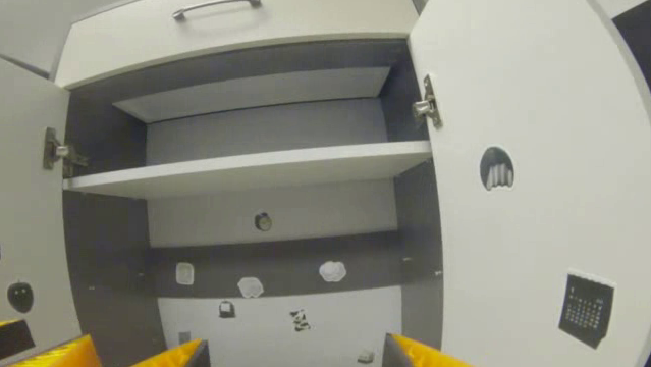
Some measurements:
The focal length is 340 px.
[request] Can you tell how far the spot at pixel (250, 168) is from the camera?
[reply] Around 13.0 inches
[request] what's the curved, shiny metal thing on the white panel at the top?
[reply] a handle
[request] Can you measure the bar handle at pixel (217, 4) to the spot at pixel (250, 168)?
[reply] Around 10.4 inches
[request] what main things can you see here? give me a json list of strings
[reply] ["cabinet", "cabinet doors", "shelf", "drawer", "handle", "hinges", "stickers", "orange gripper fingers"]
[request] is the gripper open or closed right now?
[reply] open
[request] Guess how far the bar handle at pixel (217, 4) is from the lens.
[reply] Around 14.1 inches
